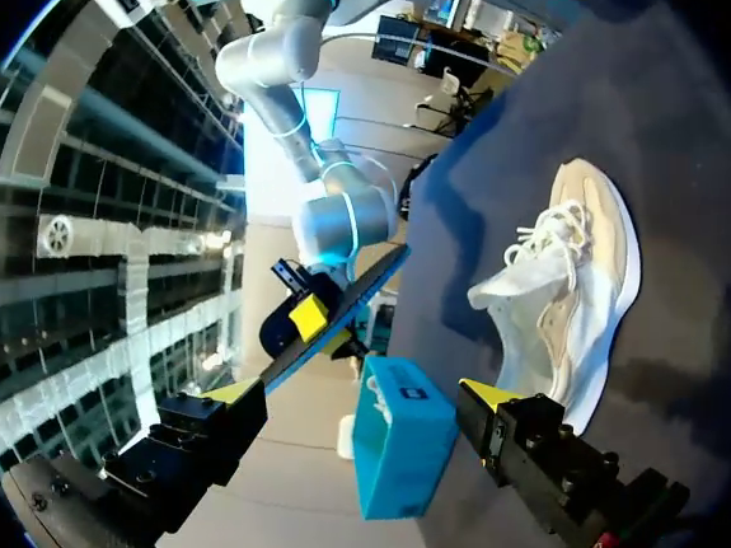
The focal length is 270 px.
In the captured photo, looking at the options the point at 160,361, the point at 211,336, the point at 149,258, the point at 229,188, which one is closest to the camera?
the point at 149,258

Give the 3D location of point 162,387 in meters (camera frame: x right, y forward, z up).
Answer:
(-4.614, 4.405, -2.524)

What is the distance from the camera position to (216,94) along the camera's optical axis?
4.624 metres

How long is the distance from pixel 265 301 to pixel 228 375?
5.797 metres

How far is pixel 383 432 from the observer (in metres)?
0.777

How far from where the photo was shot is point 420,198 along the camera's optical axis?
95.0cm

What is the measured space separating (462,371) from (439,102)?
200.7cm

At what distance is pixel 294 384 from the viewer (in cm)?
253.8

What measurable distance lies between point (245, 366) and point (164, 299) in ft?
11.983

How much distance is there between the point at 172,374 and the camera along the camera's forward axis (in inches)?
189.25

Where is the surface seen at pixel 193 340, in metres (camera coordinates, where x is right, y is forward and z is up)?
(-4.373, 5.708, -1.653)

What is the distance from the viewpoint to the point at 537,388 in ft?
0.750

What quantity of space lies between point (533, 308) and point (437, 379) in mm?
397

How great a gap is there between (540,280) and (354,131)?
2.326 meters

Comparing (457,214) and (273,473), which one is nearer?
(457,214)

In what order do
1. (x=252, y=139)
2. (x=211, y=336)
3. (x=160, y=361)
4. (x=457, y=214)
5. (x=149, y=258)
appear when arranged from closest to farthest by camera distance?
(x=457, y=214) → (x=252, y=139) → (x=149, y=258) → (x=160, y=361) → (x=211, y=336)

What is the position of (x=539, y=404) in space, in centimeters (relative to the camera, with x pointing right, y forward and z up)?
(5.7, 6.7, -4.2)

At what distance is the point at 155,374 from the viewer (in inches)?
167.00

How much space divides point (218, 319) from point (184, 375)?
188.0 cm

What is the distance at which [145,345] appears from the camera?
3915 millimetres

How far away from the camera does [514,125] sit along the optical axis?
0.378 metres

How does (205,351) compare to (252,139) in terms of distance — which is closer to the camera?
(252,139)

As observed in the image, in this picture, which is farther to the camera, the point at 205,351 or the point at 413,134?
the point at 205,351
